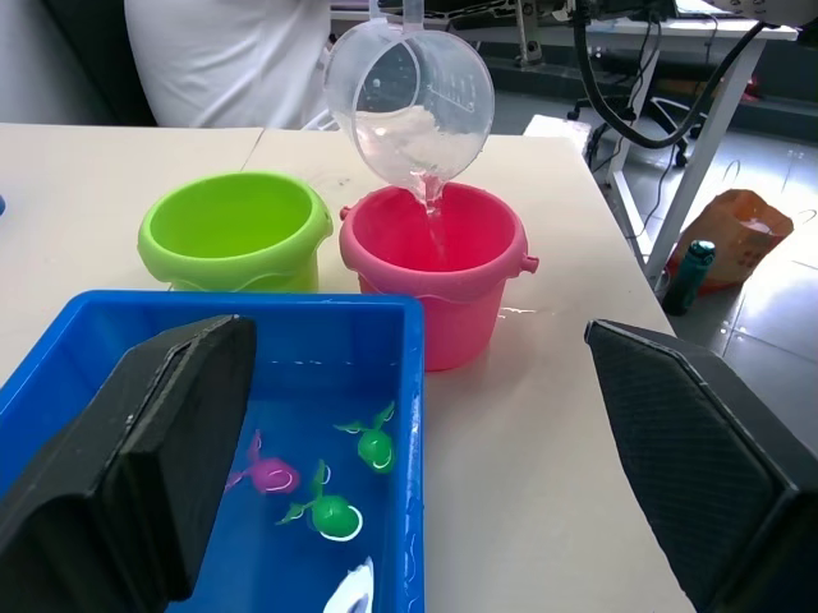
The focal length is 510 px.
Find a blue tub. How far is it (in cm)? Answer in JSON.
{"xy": [336, 356], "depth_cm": 29.0}
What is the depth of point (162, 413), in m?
0.062
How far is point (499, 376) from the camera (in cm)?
35.2
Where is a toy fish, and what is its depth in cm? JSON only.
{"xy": [271, 475], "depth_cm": 27.1}
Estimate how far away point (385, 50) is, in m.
0.273
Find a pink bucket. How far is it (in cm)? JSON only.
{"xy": [458, 273], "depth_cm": 28.2}
